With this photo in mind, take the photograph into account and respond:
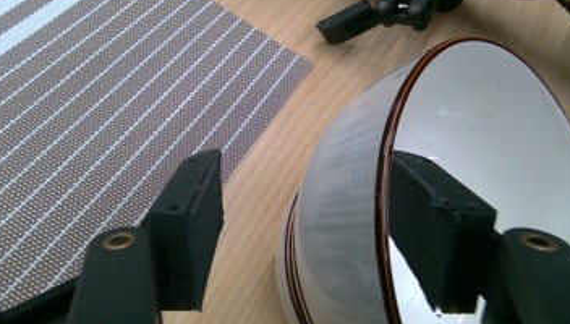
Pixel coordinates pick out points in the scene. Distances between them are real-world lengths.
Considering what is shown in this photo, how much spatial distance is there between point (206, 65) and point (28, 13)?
11.5cm

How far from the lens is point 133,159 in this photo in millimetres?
194

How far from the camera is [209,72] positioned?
22.9 cm

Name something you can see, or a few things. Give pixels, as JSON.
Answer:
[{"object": "bowl", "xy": [488, 133]}]

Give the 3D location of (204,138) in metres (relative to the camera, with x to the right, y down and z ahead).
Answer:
(-0.049, -0.014, 0.210)

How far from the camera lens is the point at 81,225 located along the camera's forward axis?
17.5 centimetres

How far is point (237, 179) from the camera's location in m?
0.206

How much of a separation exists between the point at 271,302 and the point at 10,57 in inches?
8.10

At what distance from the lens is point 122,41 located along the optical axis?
0.221 m

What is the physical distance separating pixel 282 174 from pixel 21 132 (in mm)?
147

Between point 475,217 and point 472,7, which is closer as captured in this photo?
point 475,217

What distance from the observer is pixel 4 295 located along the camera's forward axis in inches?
6.10

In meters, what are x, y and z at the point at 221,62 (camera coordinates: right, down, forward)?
(-0.043, -0.067, 0.235)

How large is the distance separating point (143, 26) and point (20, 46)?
0.073 metres

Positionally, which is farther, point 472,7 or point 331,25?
point 472,7

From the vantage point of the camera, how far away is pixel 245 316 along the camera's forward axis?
0.588 feet

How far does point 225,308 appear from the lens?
0.584 ft

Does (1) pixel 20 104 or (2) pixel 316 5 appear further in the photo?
(2) pixel 316 5
